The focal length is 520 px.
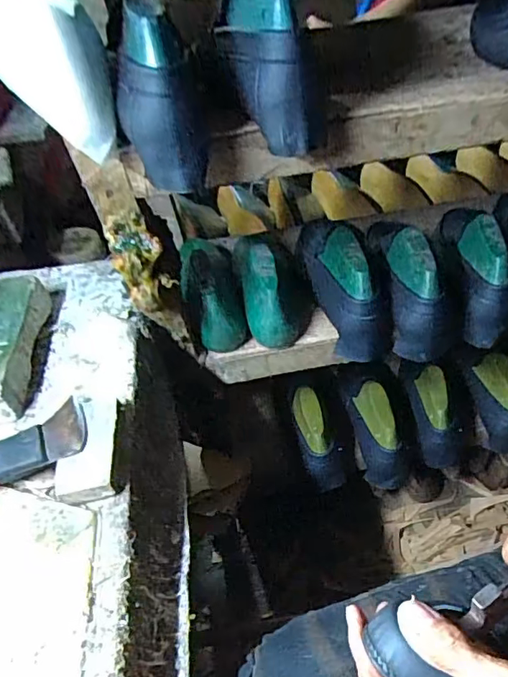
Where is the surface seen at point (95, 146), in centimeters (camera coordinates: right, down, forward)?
(-12.8, -15.1, 55.7)

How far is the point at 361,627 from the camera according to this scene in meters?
0.28

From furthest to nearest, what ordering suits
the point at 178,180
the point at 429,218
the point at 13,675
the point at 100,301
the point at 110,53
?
1. the point at 429,218
2. the point at 100,301
3. the point at 110,53
4. the point at 178,180
5. the point at 13,675

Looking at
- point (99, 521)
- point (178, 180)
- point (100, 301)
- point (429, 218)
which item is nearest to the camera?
point (99, 521)

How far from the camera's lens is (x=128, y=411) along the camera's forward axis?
546 millimetres

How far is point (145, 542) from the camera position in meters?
0.46

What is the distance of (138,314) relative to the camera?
0.67 meters

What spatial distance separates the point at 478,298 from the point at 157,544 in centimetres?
47.2

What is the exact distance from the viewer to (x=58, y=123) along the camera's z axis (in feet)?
1.79

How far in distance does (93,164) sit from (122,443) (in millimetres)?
254

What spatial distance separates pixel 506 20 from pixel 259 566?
34.27 inches

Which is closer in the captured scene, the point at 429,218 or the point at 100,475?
the point at 100,475

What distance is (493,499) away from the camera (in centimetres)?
92.5

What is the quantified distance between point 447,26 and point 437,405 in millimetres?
480

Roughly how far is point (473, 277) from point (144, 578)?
1.679 ft

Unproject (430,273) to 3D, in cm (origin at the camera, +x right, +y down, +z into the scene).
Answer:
(21.0, -6.9, 62.5)

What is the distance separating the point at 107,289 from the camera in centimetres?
70.9

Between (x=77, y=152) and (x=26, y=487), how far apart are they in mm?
303

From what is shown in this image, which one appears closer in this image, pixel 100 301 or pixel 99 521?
pixel 99 521

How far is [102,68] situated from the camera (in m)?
0.56

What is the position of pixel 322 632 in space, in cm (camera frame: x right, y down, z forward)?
(5.3, 24.0, 37.9)

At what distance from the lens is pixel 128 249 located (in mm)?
606

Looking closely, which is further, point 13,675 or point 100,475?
point 100,475
